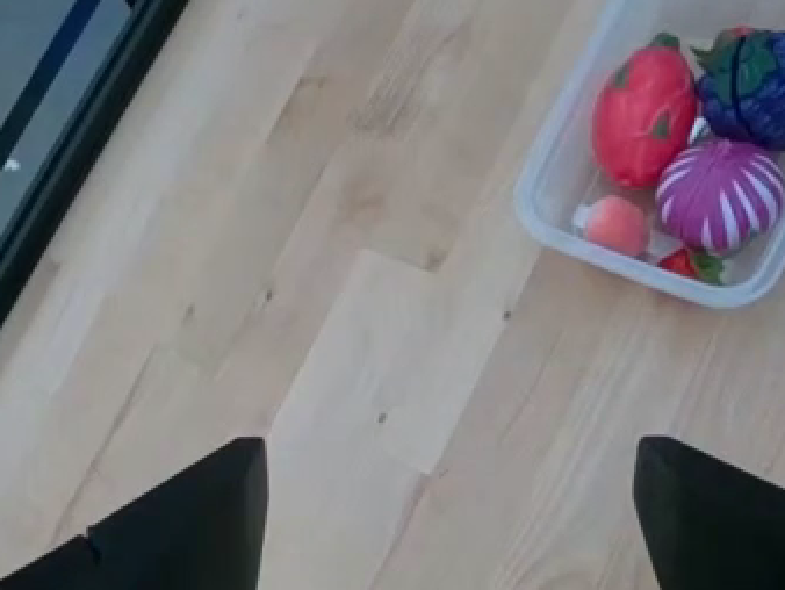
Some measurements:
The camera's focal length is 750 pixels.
> Which way, right or left in the image, would the dark purple spiky fruit at (762, 75) be shoved if the red fruit at (644, 105) were pushed straight into it?
Right
> Would a small pan to the left move the red fruit at (644, 105) closer to the edge of the picture?
Yes
